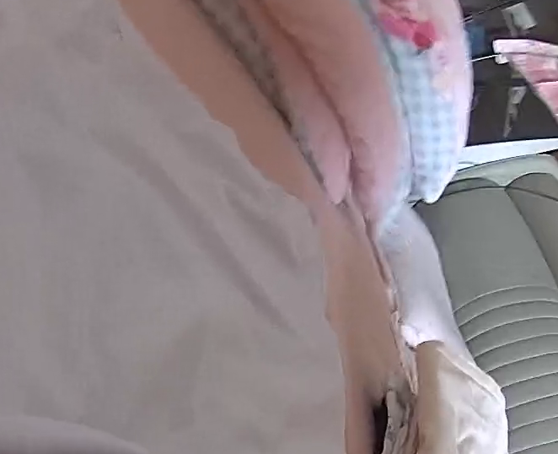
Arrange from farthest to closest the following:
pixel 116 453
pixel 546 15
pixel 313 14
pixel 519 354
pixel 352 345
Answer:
pixel 546 15 → pixel 519 354 → pixel 313 14 → pixel 352 345 → pixel 116 453

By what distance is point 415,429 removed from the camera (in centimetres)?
47.3

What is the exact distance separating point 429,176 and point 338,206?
0.596ft

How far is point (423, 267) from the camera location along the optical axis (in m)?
1.155

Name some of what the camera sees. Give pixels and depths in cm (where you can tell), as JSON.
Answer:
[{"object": "pink checked quilt", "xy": [315, 6], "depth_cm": 64.4}, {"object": "pale grey-white T-shirt", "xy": [61, 301]}, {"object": "grey padded bench", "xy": [552, 343], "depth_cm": 111.2}]

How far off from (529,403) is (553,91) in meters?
1.267

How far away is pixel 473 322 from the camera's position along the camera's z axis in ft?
3.992

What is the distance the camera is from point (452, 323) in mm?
1153

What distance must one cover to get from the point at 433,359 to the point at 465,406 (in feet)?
0.197

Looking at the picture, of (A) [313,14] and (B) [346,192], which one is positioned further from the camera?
(B) [346,192]

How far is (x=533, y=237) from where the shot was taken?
1385mm

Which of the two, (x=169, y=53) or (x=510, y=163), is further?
(x=510, y=163)

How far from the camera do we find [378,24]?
2.350ft

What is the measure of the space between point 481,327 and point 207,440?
3.665 feet

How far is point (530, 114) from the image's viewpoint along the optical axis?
7.270ft

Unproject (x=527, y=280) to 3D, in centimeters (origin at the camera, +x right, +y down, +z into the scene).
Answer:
(65.6, 9.9, 125.9)

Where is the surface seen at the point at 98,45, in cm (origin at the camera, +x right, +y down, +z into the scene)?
(-10.9, -12.4, 31.2)

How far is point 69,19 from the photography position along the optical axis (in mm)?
290
